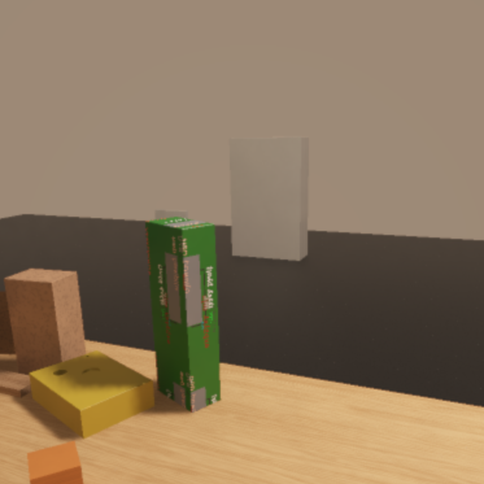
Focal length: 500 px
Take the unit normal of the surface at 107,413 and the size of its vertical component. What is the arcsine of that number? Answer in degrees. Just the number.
0

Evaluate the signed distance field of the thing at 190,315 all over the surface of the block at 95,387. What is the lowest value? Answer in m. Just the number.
0.023

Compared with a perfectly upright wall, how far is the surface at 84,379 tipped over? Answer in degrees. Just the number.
85

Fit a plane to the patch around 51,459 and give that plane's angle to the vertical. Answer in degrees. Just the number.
90

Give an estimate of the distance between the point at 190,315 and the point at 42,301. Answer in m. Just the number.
0.219

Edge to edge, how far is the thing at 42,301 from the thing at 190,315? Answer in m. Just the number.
0.133

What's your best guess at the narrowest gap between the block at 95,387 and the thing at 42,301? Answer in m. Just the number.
0.014

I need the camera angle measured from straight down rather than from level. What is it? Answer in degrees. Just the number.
78

